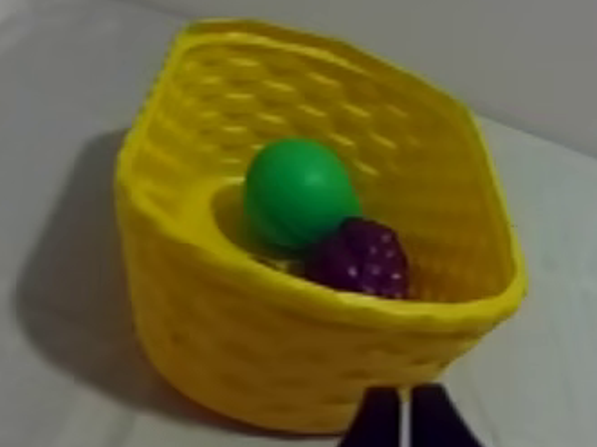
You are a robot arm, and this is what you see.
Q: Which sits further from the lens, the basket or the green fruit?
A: The green fruit.
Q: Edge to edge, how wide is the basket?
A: 161 mm.
